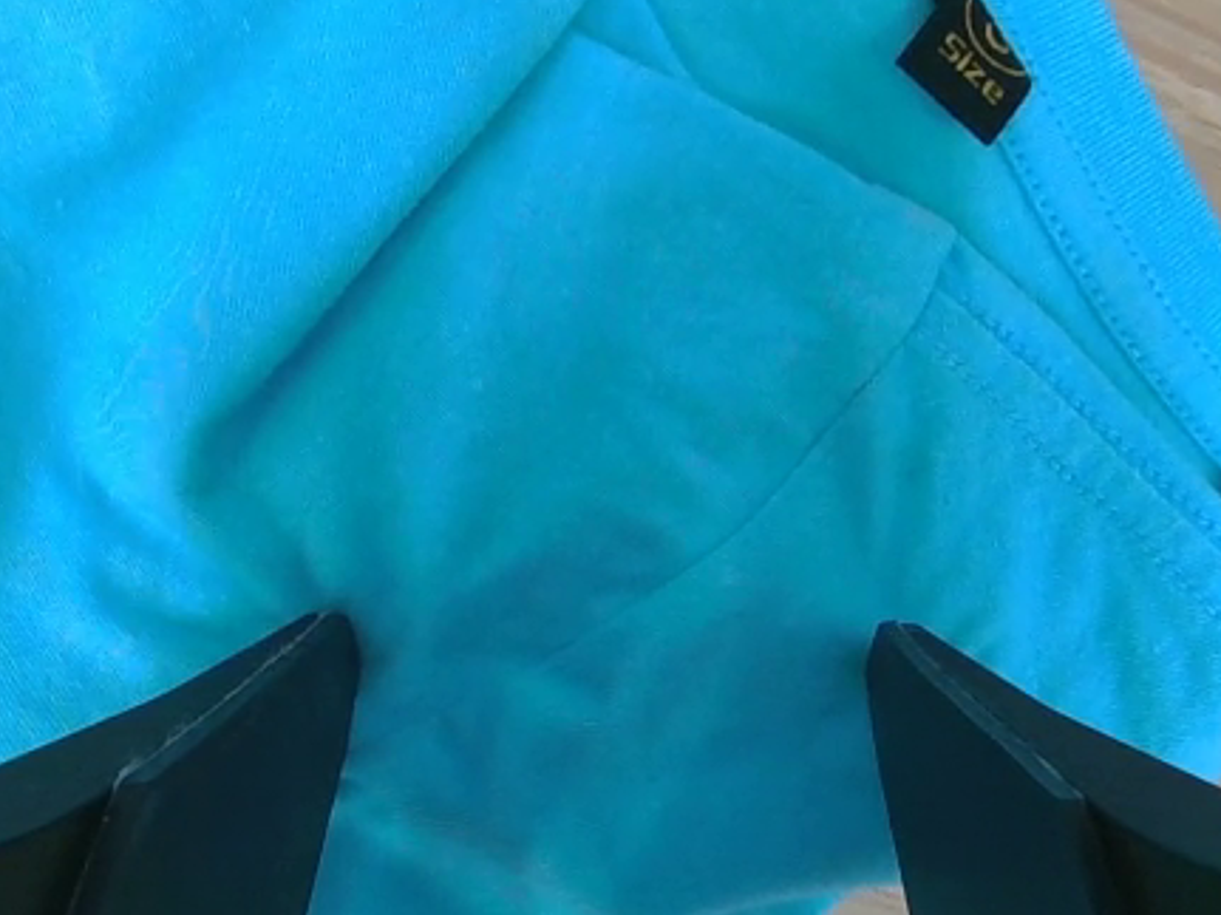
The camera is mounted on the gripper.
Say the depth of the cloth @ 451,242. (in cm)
about 14.2 cm
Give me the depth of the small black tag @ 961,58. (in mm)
about 144 mm
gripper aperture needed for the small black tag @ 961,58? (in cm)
about 1.6 cm
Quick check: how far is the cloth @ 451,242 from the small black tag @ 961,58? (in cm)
about 7.1 cm
